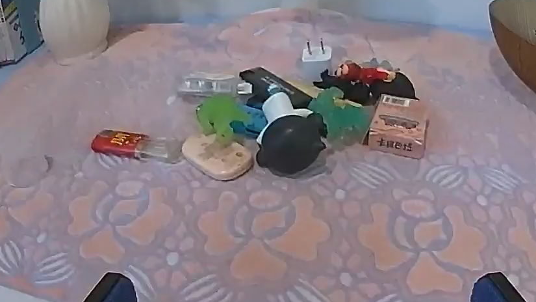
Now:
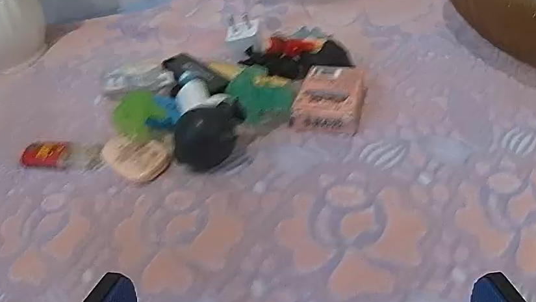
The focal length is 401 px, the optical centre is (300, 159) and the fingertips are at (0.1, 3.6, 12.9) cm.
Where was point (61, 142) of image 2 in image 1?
[136, 133]
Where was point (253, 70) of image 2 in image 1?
[332, 91]
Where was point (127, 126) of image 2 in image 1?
[211, 127]
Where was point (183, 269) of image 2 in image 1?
[273, 259]
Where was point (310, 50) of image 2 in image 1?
[383, 79]
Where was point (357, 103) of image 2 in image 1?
[424, 131]
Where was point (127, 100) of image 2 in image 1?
[207, 103]
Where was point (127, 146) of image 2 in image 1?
[210, 145]
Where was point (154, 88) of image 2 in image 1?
[233, 96]
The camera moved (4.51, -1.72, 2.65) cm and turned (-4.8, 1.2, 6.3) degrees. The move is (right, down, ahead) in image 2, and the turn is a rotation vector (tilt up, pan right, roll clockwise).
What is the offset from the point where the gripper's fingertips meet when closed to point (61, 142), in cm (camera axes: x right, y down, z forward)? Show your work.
Match in image 1: (136, 133)
Lens distortion: too large to triangulate
Depth ≈ 28.2 cm
Right of the camera ≈ -19.4 cm
Down from the camera ≈ -1.4 cm
From the fingertips = (right, down, depth) − fingertips = (-19.4, -1.4, 28.2) − (0.1, 3.6, 12.9) = (-19.5, -5.0, 15.3) cm
Between the fingers? no
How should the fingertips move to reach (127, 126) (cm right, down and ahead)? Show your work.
Match in image 1: (211, 127)
Lens distortion: too large to triangulate
Depth ≈ 25.9 cm
Right of the camera ≈ -12.0 cm
Down from the camera ≈ -2.3 cm
From the fingertips = (right, down, depth) − fingertips = (-12.0, -2.3, 25.9) − (0.1, 3.6, 12.9) = (-12.1, -5.9, 13.0) cm
Between the fingers? no
